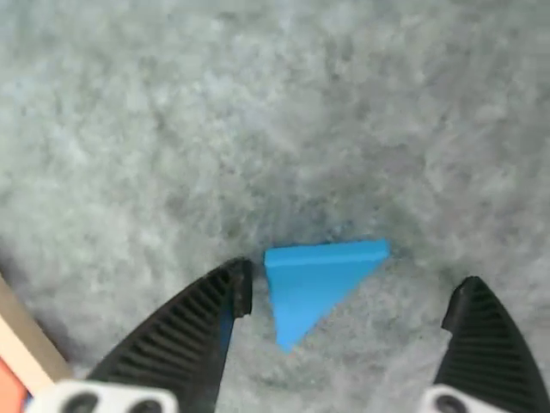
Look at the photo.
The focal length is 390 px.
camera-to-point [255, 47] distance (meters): 0.095
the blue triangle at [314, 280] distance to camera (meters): 0.110
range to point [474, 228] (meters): 0.111
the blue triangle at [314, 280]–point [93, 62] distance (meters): 0.081
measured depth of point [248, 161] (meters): 0.105
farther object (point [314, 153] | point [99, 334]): point [99, 334]
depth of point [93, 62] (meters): 0.097
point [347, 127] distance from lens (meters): 0.102
